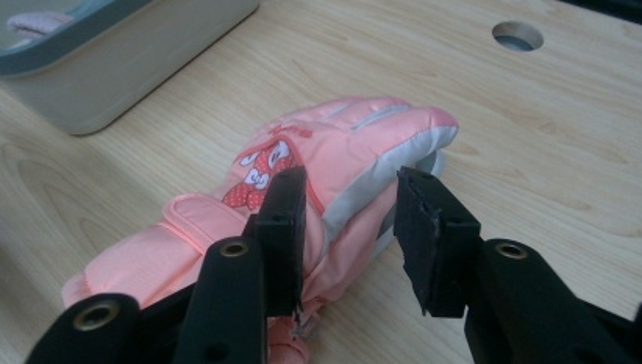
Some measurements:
Question: What's the camera's distance to the spot at pixel (272, 296)? Answer in a sentence.
Answer: It's roughly 0.079 m from the lens.

Question: Find the distance between the spot at pixel (322, 78) and the spot at pixel (272, 296). Tell me briefly.
Answer: Just about 0.269 m.

Question: How much depth separates the spot at pixel (302, 186) from the spot at pixel (169, 53)? Answer in a sentence.
Answer: I'd say 0.208 m.

Question: I'm trying to figure out how much farther back the spot at pixel (322, 78) is than the spot at pixel (575, 264). Any idea? Tell me briefly.
Answer: Something like 0.096 m.

